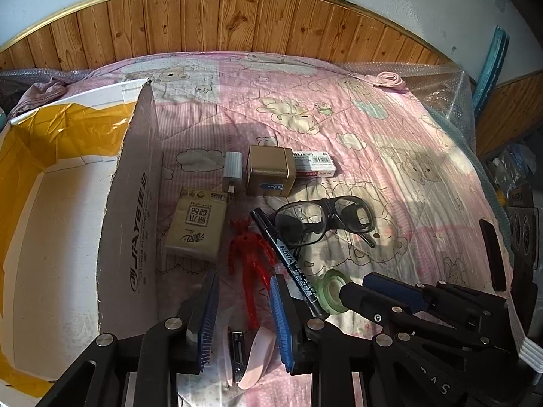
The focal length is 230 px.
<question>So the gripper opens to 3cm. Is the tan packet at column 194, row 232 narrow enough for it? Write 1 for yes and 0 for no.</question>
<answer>0</answer>
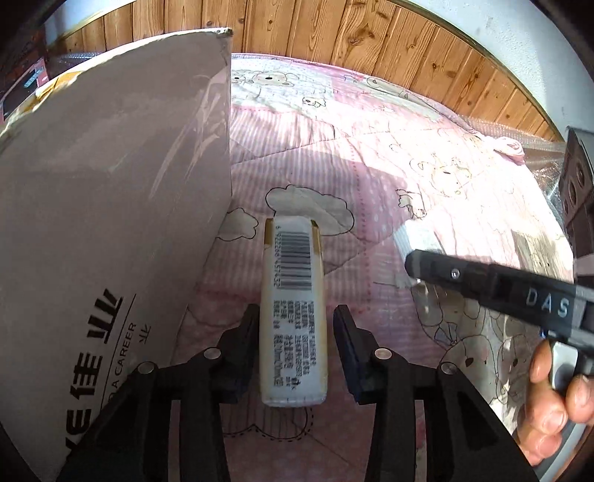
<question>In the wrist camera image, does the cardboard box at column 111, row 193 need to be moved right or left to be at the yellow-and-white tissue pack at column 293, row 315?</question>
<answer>right</answer>
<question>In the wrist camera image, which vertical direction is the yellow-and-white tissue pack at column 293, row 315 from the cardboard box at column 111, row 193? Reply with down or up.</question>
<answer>down</answer>
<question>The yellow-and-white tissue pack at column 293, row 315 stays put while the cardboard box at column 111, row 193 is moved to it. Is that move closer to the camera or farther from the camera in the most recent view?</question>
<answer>farther</answer>
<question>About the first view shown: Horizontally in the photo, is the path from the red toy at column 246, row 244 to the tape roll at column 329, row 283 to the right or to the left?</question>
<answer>right</answer>
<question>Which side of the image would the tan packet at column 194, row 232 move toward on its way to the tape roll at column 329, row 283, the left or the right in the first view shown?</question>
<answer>right</answer>
